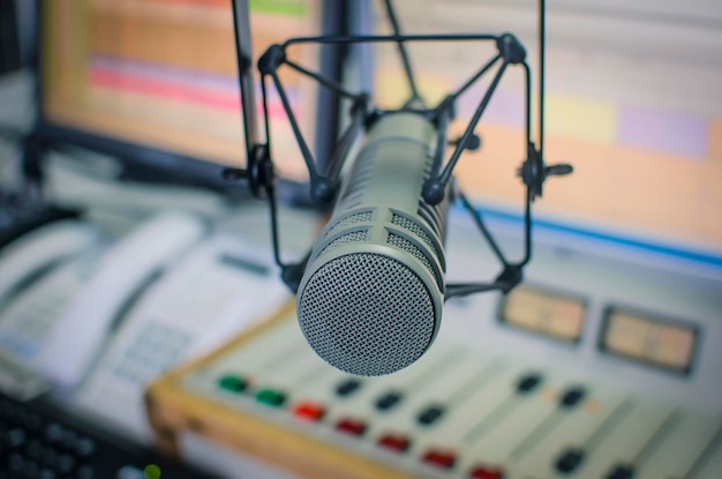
### How far away from the viewer does the condenser microphone @ column 380, row 257 sit? Use millimetres.
~491 millimetres

### Figure out whether the point at column 699, row 368 or the microphone grille @ column 367, row 314 is nearer the camera.
the microphone grille @ column 367, row 314

### How far is the telephone @ column 180, row 324 from me, looking through this camera? Use millimetres.
~966 millimetres

